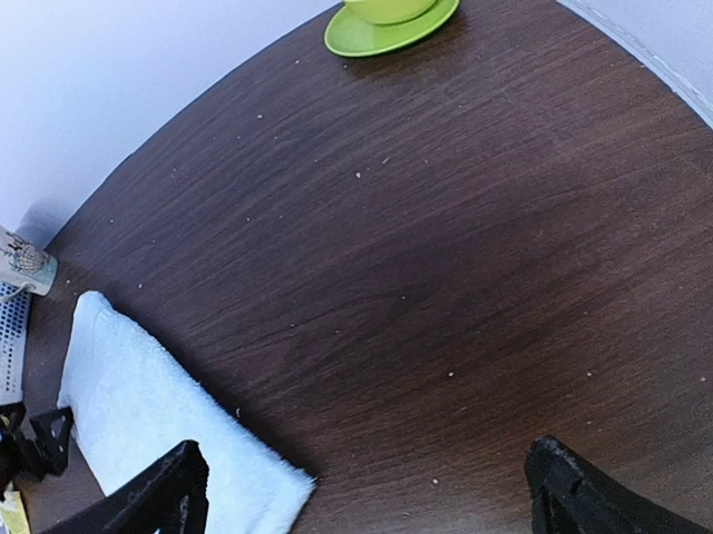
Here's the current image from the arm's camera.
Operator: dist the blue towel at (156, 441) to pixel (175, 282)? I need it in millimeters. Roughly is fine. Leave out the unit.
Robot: 150
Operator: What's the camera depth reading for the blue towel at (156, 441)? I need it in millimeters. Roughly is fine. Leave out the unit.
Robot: 257
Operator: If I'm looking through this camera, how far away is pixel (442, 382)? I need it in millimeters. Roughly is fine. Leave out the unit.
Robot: 197
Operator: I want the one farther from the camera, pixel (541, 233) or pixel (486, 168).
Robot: pixel (486, 168)
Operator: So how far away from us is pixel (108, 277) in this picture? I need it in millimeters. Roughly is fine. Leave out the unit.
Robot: 405
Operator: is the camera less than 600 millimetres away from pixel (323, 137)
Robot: Yes.
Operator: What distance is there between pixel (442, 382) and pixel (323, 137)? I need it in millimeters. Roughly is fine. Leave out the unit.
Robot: 226
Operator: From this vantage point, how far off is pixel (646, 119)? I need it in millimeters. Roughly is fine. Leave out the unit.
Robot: 195
